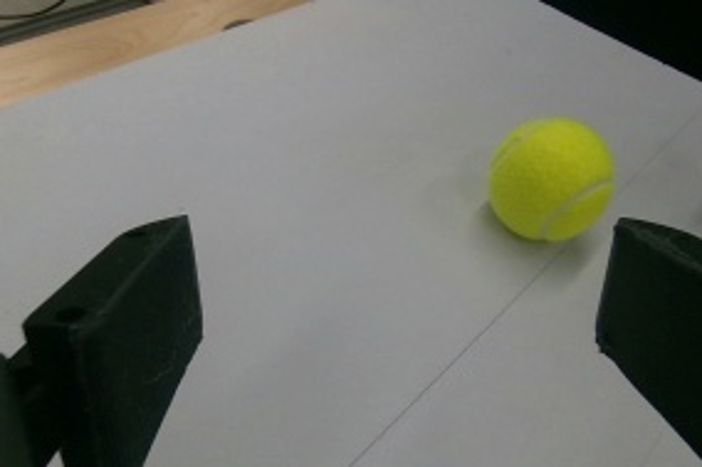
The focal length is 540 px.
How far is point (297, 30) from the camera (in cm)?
42.4
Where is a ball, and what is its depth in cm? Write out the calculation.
Position in the image: (552, 176)
Opposite edges: (552, 117), (552, 240)
Apparent size = 240 - 117 = 123 px
Physical size ≈ 6.4 cm
Distance = focal length * physical size / apparent size = 540 * 6.4 / 123 = 28.1 cm
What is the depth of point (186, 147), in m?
0.320
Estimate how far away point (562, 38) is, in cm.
48.8
